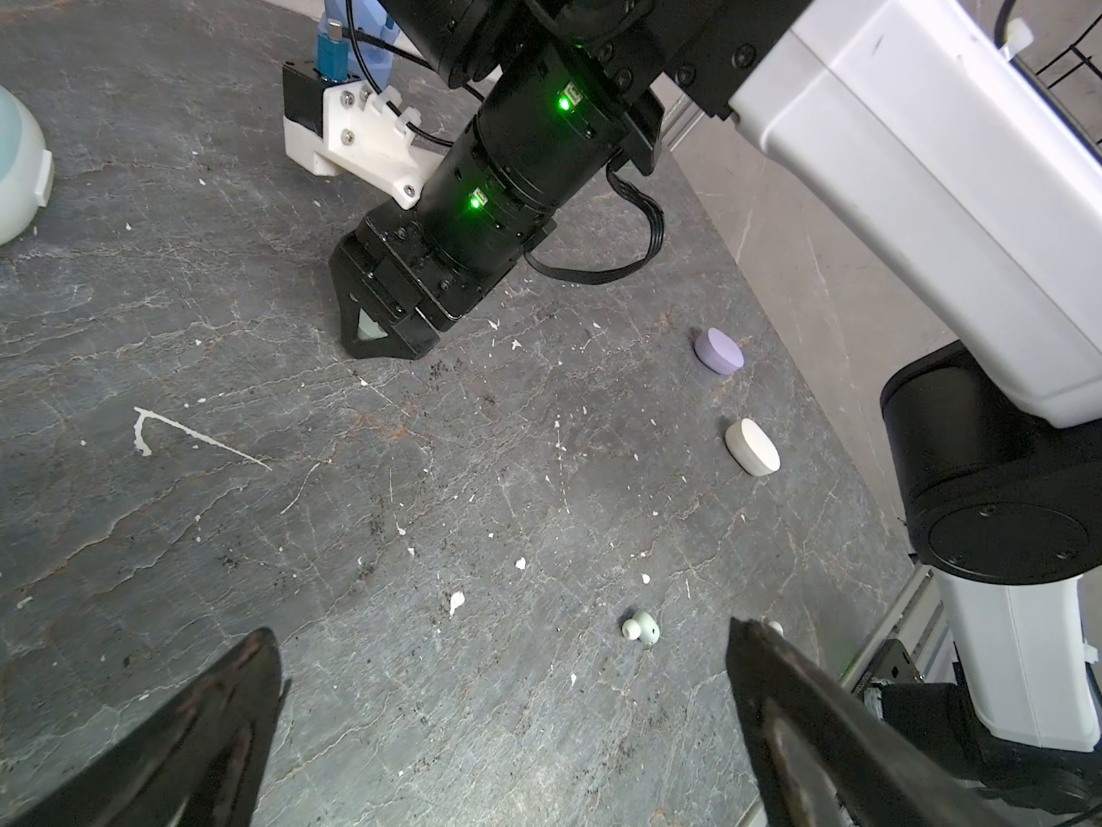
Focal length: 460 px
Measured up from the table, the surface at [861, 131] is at 25.6 centimeters.
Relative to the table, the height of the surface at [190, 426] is 0.0 centimeters.
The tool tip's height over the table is 18.1 centimeters.
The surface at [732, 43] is 24.8 centimeters above the table.
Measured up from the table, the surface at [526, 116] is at 18.5 centimeters.
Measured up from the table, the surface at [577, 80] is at 20.7 centimeters.
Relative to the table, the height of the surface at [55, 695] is 0.0 centimeters.
